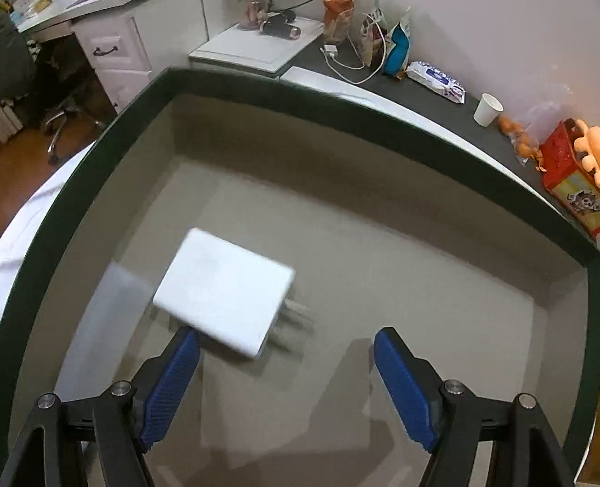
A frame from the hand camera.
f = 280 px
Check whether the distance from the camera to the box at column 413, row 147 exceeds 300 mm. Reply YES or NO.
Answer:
NO.
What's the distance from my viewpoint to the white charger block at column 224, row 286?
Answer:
~106 mm.
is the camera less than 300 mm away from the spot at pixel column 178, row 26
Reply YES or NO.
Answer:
NO.
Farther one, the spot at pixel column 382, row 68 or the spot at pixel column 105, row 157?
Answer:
The spot at pixel column 382, row 68.
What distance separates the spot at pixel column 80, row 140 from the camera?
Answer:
~1059 mm.
